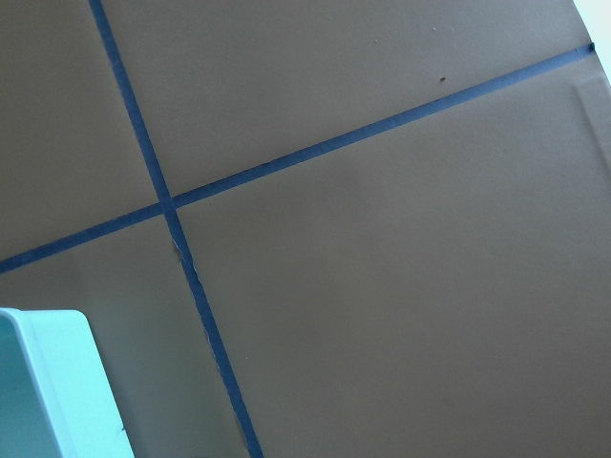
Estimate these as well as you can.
What's the distance to the spot at pixel (525, 355) from the camera position?
37 cm

How far away from the viewer does the spot at pixel (401, 286) sit?
37 cm

Compute the depth of the spot at pixel (177, 304) in camera coordinates.
36 cm

What distance is the spot at pixel (133, 394) from the camera at?
35 cm

The spot at pixel (426, 356) is how far from the camera?
36 cm

How far is the spot at pixel (343, 223) from me, looking through this camera?
37 cm

